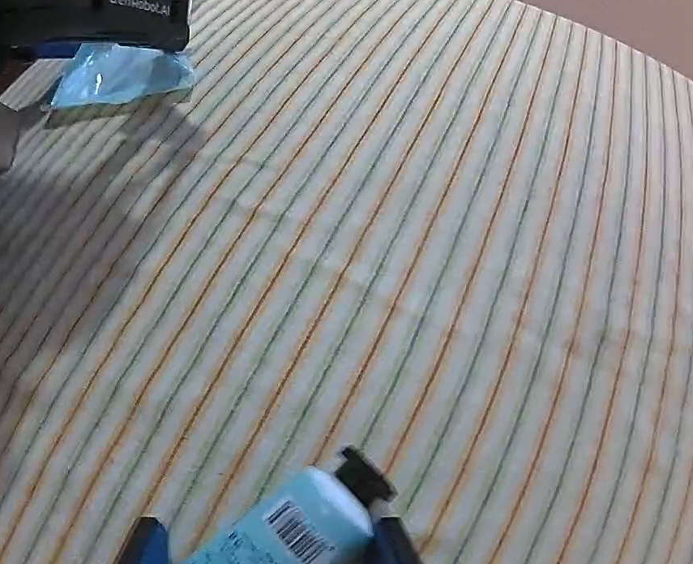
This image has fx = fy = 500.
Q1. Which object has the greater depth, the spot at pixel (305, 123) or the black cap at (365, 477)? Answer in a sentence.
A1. The spot at pixel (305, 123) is the farther one.

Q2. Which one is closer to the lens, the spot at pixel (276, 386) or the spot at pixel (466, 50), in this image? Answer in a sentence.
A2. The spot at pixel (276, 386) is closest.

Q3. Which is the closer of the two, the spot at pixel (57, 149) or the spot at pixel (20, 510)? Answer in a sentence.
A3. The spot at pixel (20, 510) is closer.

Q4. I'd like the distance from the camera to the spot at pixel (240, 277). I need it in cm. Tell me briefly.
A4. Roughly 14.4 cm from the viewpoint.

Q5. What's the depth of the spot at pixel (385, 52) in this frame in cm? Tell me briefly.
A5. Looks like 20.6 cm.

